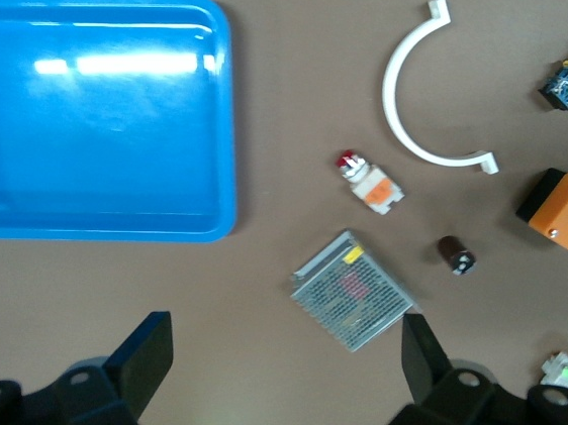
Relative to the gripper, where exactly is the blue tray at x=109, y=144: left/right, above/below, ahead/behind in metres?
left by 0.224 m, up by 0.086 m, forward by 0.295 m

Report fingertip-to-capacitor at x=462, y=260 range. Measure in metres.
0.330 m

